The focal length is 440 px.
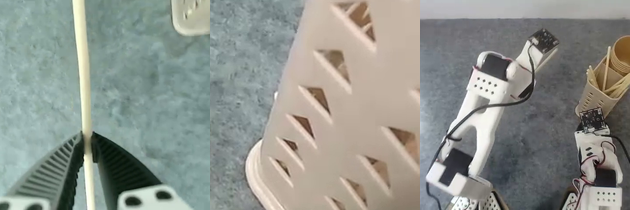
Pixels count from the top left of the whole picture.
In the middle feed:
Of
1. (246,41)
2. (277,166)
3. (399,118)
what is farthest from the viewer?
(246,41)

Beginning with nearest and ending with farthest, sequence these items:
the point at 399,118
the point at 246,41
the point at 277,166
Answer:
the point at 399,118 → the point at 277,166 → the point at 246,41

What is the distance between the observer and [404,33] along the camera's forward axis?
91 mm

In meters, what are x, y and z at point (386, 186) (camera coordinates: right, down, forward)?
(0.019, 0.022, 0.117)

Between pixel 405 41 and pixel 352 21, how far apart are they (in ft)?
0.051

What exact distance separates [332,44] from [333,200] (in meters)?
0.055

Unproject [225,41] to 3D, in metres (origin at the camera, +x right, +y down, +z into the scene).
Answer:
(-0.042, -0.029, 0.207)

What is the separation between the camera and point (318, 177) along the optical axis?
5.50 inches

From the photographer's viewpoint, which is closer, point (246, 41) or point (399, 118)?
point (399, 118)

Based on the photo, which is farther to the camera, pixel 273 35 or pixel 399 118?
pixel 273 35

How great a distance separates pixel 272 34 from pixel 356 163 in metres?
0.114

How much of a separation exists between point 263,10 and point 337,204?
0.400ft

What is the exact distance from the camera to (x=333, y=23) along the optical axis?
0.106 meters

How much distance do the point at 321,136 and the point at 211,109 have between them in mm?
72

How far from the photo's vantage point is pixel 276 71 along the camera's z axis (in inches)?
8.14

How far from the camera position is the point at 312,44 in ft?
0.376

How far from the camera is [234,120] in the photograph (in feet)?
0.608

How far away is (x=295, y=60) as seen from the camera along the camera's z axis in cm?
12.4

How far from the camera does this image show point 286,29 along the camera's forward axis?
0.731 ft

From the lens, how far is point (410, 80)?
0.095 m

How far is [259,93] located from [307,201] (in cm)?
6.3

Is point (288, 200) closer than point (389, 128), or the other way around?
point (389, 128)

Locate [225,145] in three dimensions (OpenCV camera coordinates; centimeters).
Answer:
(-3.7, 1.7, 17.8)
